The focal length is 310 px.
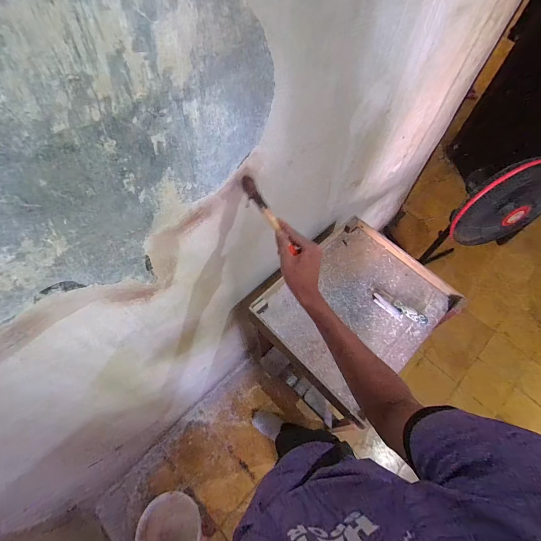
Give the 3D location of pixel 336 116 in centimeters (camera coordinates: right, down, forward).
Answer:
(14.7, -34.2, 68.1)

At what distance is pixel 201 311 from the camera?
0.841 m

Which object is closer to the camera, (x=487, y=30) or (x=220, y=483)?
(x=487, y=30)

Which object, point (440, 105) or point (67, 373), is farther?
point (440, 105)

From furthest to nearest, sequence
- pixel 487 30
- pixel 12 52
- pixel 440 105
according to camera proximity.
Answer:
1. pixel 440 105
2. pixel 487 30
3. pixel 12 52

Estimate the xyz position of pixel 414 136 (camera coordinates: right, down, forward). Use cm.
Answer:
(56.7, -52.7, 121.4)

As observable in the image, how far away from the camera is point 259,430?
1.407 metres

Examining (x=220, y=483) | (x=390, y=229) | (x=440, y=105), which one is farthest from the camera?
(x=390, y=229)

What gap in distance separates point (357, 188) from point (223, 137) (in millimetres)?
742

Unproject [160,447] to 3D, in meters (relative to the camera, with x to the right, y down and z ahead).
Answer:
(-0.485, 0.780, 1.354)

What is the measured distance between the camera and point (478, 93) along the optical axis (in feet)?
7.003

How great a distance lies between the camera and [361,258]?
1.069 meters

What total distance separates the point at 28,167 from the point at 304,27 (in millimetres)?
416

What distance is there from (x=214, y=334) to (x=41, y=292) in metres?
0.629

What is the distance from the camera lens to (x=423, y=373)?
5.298 feet

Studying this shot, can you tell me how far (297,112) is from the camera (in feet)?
1.881

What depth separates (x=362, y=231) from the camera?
3.609 feet

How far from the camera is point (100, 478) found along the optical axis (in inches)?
44.24

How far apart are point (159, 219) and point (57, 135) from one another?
0.194 m

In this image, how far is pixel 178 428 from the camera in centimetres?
139.3

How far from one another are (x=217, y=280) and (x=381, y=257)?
0.602 meters

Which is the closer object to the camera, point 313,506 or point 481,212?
point 313,506

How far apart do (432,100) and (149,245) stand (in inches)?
41.89
